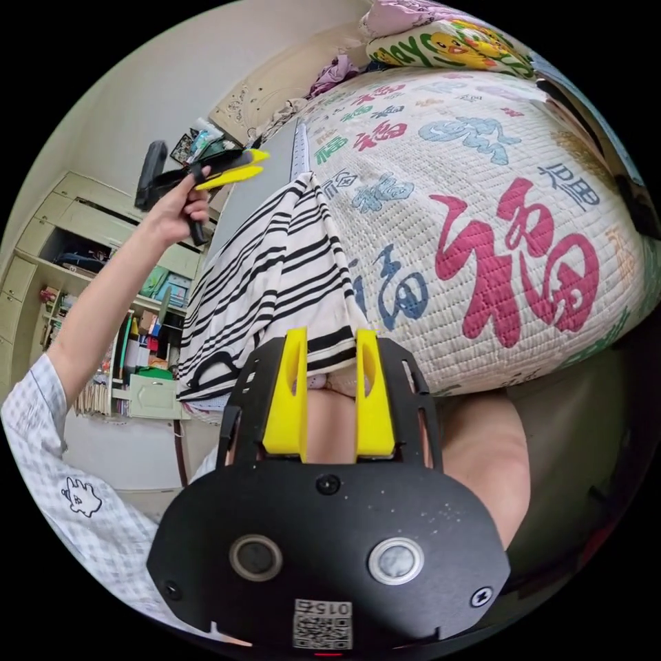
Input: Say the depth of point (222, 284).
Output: The camera is 42.7 cm from point (222, 284).
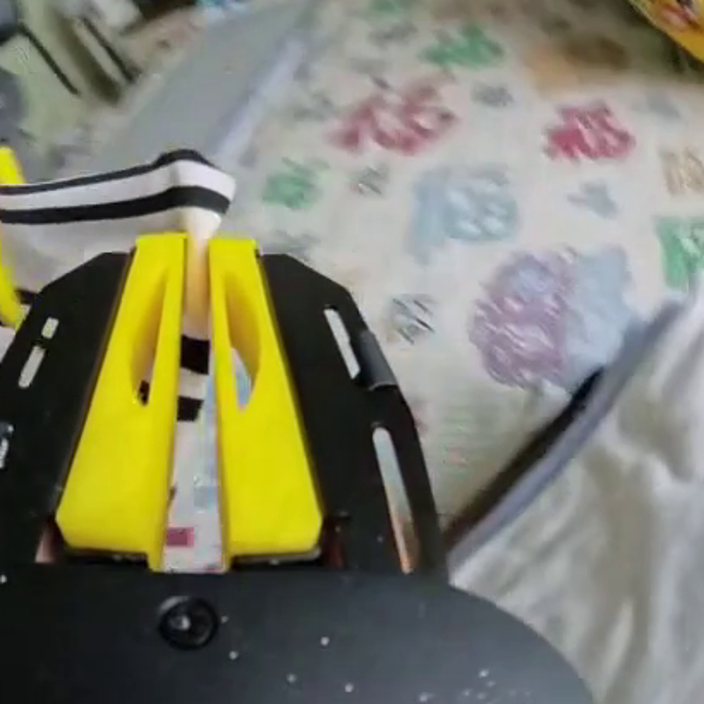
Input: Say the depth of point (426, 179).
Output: The camera is 74.8 cm from point (426, 179).
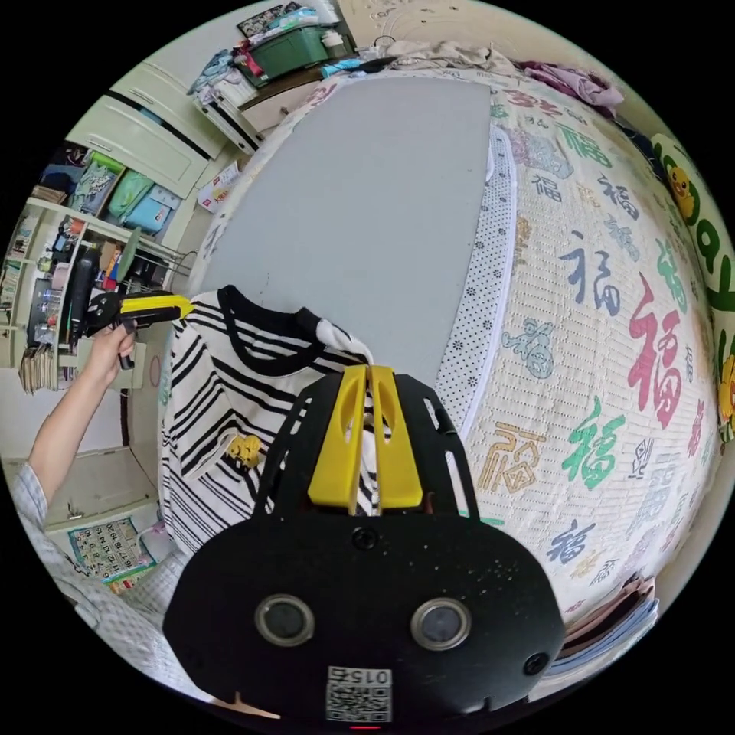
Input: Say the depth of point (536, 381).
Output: The camera is 26.5 cm from point (536, 381).
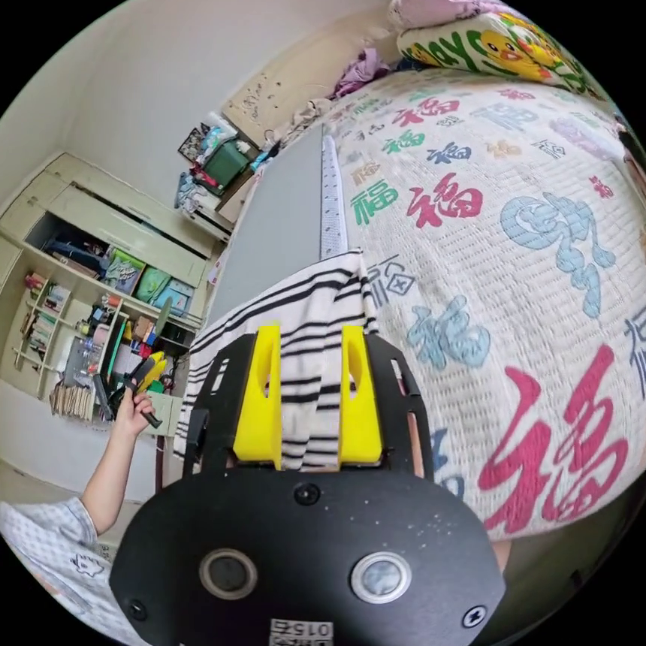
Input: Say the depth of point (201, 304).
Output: The camera is 257.1 cm from point (201, 304).
